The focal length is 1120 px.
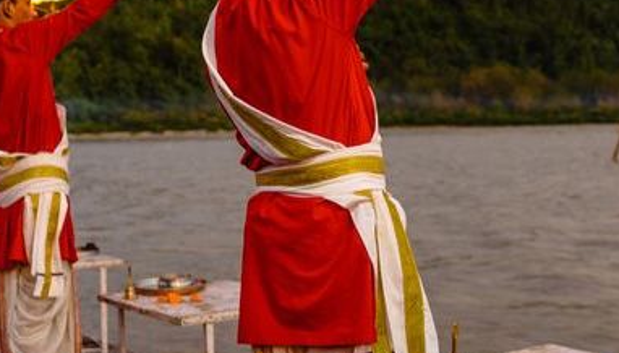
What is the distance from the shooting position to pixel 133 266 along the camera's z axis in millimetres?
22202

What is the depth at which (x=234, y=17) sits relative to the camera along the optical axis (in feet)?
9.28

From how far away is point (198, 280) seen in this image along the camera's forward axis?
234 inches

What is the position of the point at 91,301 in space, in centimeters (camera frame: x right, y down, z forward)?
(-303, 174, 1579)

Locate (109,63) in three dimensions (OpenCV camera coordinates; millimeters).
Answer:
(-13747, -7757, 77308)

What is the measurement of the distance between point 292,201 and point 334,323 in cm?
33

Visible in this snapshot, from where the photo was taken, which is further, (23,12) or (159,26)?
(159,26)

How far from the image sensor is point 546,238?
3155 centimetres

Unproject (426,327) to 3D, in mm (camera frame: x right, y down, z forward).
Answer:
(306, 394, 2913)

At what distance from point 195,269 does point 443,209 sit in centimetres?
2018

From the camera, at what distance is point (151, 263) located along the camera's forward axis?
23.5 m

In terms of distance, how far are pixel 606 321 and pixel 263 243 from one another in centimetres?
1592

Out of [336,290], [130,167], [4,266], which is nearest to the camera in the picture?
[336,290]

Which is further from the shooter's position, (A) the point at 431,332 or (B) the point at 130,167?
(B) the point at 130,167

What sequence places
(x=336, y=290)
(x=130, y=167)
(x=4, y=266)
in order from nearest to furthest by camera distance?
(x=336, y=290)
(x=4, y=266)
(x=130, y=167)

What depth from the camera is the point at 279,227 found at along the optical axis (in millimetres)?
2898

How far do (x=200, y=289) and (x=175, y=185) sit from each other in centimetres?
4775

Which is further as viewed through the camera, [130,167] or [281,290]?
[130,167]

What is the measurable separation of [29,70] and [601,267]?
22312 millimetres

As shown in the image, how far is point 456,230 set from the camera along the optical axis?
34.1 metres

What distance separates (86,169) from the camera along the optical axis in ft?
212

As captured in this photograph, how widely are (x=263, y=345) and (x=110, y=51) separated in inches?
3054

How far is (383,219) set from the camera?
286cm
